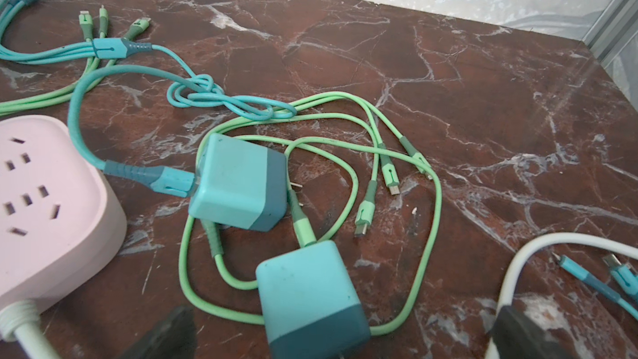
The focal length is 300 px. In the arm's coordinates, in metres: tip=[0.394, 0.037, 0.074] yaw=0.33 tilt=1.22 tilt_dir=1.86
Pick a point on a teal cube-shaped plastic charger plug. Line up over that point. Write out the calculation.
Teal cube-shaped plastic charger plug: pixel (312, 308)
Where the gripper would land: (326, 347)
Offset right in the image: about -0.007 m
Offset up in the image: about 0.013 m
Image right, in the arm's axes = (cos(yaw), sin(yaw)) = (cos(0.33), sin(0.33)) = (0.946, 0.324)
Image up, in the arm's axes = (-sin(yaw), cos(yaw)) = (-0.324, 0.946)
Move = offset right * image right + offset up * image up = -0.007 * (0.946, 0.324) + 0.013 * (-0.324, 0.946) = (-0.011, 0.010) m
Target = tip + move = (0.394, 0.037) + (-0.011, 0.010) = (0.383, 0.047) m
Length of the move = sqrt((-0.011)^2 + 0.010^2) = 0.015 m
Lined up before moving (within 0.02 m)? 0.015 < 0.02, so yes
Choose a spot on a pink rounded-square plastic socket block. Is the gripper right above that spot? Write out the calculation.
Pink rounded-square plastic socket block: pixel (12, 197)
Where the gripper would land: (326, 347)
Offset right in the image: about -0.149 m
Offset up in the image: about 0.053 m
Image right, in the arm's axes = (cos(yaw), sin(yaw)) = (cos(0.33), sin(0.33)) = (0.946, 0.324)
Image up, in the arm's axes = (-sin(yaw), cos(yaw)) = (-0.324, 0.946)
Move = offset right * image right + offset up * image up = -0.149 * (0.946, 0.324) + 0.053 * (-0.324, 0.946) = (-0.158, 0.002) m
Target = tip + move = (0.394, 0.037) + (-0.158, 0.002) = (0.236, 0.039) m
Length of the move = sqrt((-0.158)^2 + 0.002^2) = 0.158 m
Lined up (within 0.02 m)? 0.158 >= 0.02, so no
